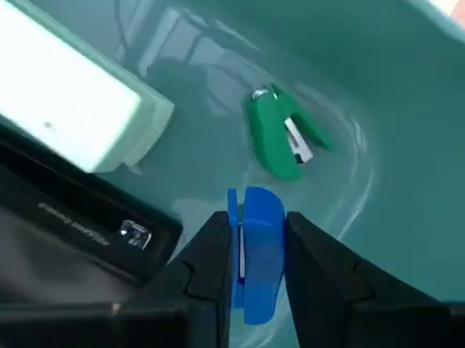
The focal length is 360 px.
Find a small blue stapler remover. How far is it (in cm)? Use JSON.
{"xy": [256, 220], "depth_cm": 9.4}
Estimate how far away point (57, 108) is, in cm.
10.1
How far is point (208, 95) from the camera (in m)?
0.155
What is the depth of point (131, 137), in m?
0.111
